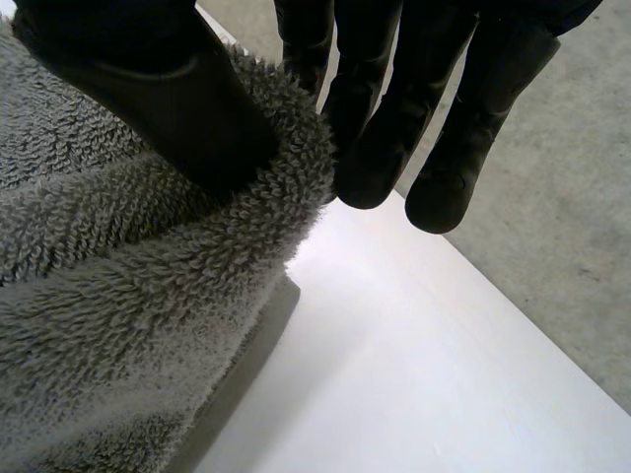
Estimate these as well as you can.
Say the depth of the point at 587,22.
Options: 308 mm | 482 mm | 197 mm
482 mm
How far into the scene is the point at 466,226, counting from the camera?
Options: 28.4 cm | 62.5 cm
62.5 cm
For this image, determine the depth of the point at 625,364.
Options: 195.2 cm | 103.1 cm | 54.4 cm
54.4 cm
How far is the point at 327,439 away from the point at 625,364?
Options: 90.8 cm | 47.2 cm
47.2 cm
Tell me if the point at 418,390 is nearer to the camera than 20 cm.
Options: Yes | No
No
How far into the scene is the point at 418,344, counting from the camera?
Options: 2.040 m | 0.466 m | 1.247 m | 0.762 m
0.466 m
